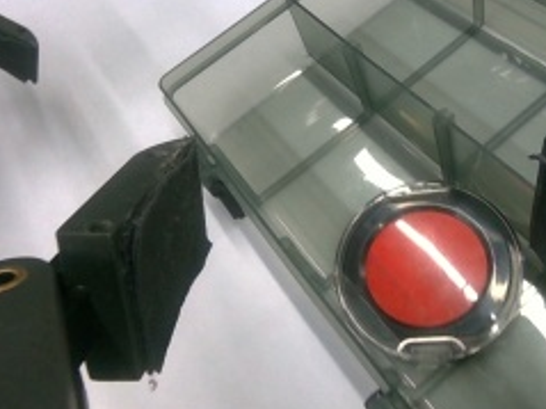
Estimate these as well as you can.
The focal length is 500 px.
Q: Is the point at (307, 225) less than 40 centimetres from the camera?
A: yes
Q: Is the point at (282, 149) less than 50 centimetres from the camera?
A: yes
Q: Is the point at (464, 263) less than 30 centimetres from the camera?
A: yes
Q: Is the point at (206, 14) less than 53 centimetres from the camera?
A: yes
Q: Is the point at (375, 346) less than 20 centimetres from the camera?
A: yes
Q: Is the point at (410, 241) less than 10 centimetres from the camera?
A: no
